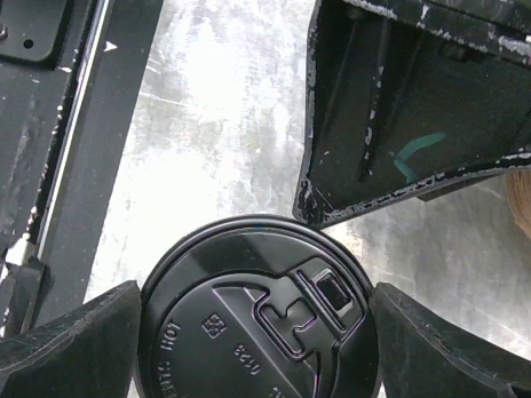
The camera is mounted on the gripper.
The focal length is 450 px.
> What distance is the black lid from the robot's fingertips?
Distance is 2.5 centimetres.
